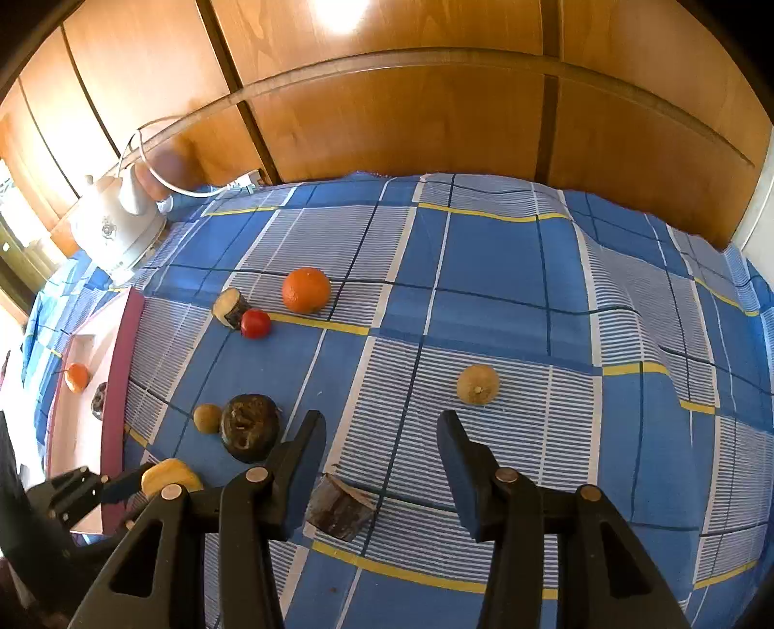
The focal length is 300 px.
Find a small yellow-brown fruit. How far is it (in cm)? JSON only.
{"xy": [205, 413], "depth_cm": 18.6}
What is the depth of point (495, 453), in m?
0.162
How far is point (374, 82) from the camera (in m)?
0.242
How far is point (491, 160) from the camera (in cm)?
29.5
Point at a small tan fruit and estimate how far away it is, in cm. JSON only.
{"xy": [477, 383], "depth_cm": 16.8}
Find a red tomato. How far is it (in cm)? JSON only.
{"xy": [256, 324], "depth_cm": 22.5}
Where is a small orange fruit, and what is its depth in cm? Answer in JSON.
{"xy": [307, 287], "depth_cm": 21.7}
